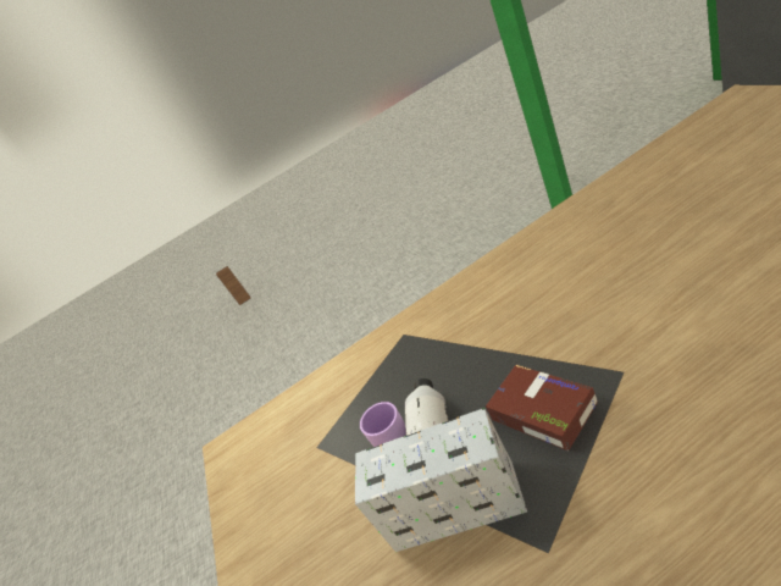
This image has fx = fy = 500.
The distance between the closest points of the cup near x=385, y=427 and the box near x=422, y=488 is 2.7 inches.
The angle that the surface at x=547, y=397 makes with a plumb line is 90°.
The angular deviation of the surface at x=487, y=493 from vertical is 0°.
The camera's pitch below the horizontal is 31°.
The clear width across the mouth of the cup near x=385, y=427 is 2.1 inches.
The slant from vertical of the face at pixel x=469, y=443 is 90°.
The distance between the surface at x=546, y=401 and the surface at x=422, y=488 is 8.5 inches.
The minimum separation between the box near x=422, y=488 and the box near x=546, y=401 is 1.8 inches.
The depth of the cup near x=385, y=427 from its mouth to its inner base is 2.2 inches.
